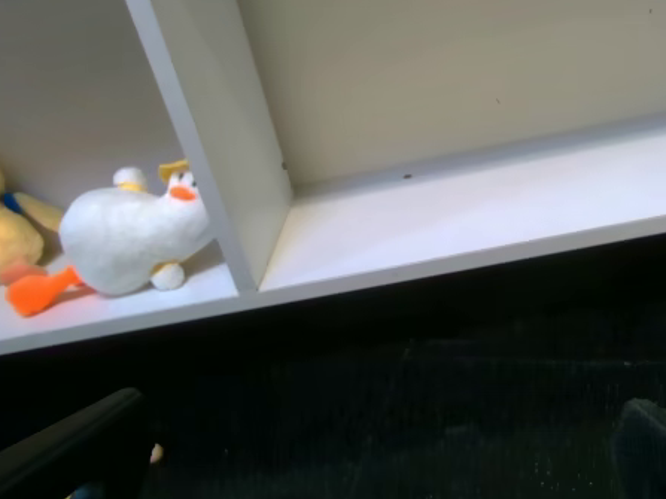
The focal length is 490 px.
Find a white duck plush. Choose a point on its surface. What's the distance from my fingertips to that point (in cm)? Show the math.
Where the fingertips would meet: pixel (384, 402), depth ≈ 9.9 cm
White duck plush: pixel (133, 233), depth ≈ 33.3 cm
Forward = object depth − fingertip depth = 33.3 − 9.9 = 23.4 cm
Right of the fingertips ≈ -17.1 cm
Down from the fingertips ≈ -4.3 cm
Straight-line distance = √(forward² + right² + down²) = √(23.4² + (-17.1)² + (-4.3)²) = 29.3 cm
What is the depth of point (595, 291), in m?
0.388
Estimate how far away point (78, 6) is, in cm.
39.6
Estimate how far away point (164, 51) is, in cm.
25.1
